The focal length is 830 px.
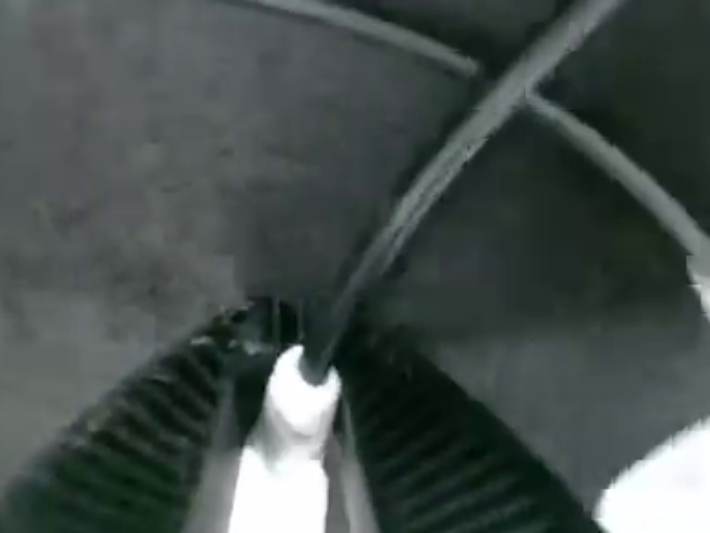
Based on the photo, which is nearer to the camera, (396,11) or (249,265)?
(396,11)

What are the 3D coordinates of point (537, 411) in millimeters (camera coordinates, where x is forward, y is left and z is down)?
(133, -29, 23)

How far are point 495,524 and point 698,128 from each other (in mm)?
51

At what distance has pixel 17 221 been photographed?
4.18 inches

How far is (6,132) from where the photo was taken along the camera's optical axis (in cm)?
9.7

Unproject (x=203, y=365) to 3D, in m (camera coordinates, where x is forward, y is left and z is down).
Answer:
(0.112, 0.020, 0.013)

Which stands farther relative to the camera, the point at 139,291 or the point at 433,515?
the point at 139,291

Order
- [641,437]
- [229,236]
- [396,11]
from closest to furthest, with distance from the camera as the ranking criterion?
[396,11]
[229,236]
[641,437]

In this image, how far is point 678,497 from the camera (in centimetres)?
13.7

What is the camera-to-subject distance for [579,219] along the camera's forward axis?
106mm

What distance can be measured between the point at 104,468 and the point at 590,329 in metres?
0.07

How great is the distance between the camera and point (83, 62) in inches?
3.57

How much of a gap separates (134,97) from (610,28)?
54mm

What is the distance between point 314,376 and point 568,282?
3.7 cm

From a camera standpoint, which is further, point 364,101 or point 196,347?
point 196,347

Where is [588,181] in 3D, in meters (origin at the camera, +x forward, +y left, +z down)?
(0.102, -0.029, -0.010)

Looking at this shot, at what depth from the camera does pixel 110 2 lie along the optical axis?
8.6 cm

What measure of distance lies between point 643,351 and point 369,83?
0.199 feet

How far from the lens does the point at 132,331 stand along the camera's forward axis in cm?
12.1

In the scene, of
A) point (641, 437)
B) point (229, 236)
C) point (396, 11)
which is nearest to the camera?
point (396, 11)

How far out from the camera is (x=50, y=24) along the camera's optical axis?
0.09 metres

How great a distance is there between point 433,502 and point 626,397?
51 millimetres

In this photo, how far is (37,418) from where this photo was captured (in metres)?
0.14
